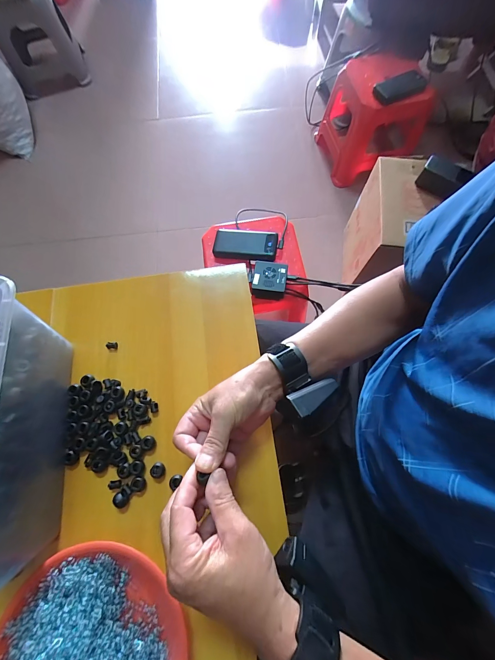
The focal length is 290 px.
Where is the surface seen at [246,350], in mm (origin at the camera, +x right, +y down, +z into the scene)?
(-2, 29, 401)

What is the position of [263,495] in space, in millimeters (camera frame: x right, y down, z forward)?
(20, 206, 355)

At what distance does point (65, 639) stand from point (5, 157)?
4.902ft

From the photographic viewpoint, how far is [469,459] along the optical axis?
0.784ft

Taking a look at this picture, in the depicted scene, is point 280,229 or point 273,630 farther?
point 280,229

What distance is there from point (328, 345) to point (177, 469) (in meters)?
0.24

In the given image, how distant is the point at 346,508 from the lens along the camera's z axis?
43.0cm

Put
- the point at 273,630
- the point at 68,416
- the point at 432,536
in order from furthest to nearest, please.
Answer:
the point at 68,416
the point at 432,536
the point at 273,630

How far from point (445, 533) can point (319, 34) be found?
5.521 feet

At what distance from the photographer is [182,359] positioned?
403mm

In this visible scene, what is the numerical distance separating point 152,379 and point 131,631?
0.873 feet

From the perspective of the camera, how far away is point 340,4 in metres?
1.07

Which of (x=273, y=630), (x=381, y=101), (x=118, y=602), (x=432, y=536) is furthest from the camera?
(x=381, y=101)

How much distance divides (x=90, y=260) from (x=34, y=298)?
67.4cm

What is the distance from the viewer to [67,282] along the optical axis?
1055mm

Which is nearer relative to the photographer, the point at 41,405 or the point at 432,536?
the point at 432,536

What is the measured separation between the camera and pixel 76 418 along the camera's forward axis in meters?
0.37

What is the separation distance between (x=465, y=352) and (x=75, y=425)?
43.3cm

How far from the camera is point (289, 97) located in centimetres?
135.1

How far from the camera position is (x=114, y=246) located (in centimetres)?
101.9

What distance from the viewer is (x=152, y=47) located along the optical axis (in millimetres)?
1305

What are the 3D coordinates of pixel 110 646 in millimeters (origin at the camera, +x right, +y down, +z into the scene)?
(-138, 319, 288)

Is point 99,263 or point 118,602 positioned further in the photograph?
point 99,263
